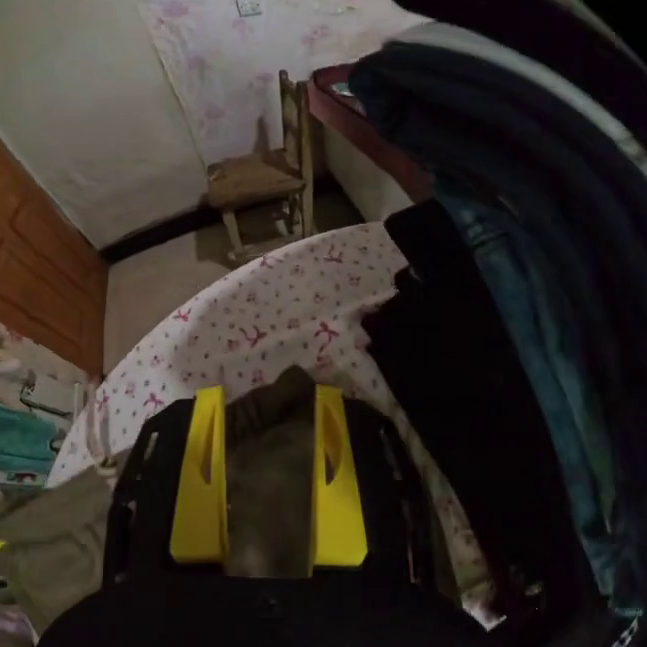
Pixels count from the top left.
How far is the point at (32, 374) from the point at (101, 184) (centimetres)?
103.0

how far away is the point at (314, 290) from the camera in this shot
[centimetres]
31.0

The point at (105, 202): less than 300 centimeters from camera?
yes

